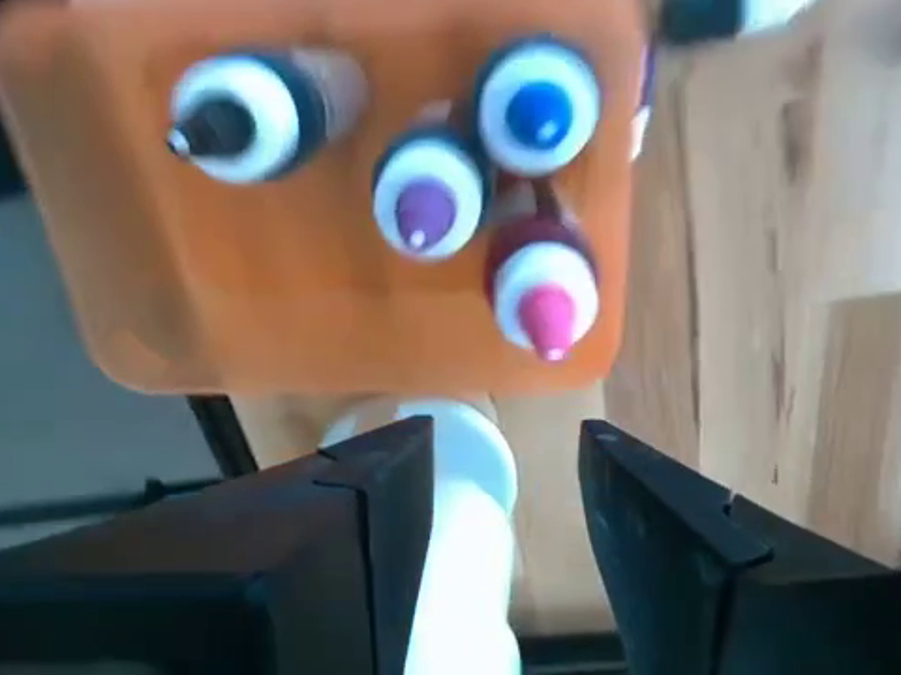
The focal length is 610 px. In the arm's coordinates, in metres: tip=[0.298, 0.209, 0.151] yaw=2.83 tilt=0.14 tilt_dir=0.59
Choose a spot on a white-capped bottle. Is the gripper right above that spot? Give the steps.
White-capped bottle: at (263, 104)
Going straight down, the gripper lands at: (518, 208)
Offset right in the image: about -0.065 m
Offset up in the image: about 0.048 m
Image right, in the arm's axes = (cos(yaw), sin(yaw)) = (cos(2.83), sin(2.83)) = (-0.952, 0.307)
Image up, in the arm's axes = (-sin(yaw), cos(yaw)) = (-0.307, -0.952)
Move = offset right * image right + offset up * image up = -0.065 * (-0.952, 0.307) + 0.048 * (-0.307, -0.952) = (0.047, -0.066) m
Target = tip + move = (0.298, 0.209) + (0.047, -0.066) = (0.345, 0.143) m
Length of the move = sqrt(0.047^2 + (-0.066)^2) = 0.081 m
Lined up (within 0.02 m)? 0.081 >= 0.02, so no
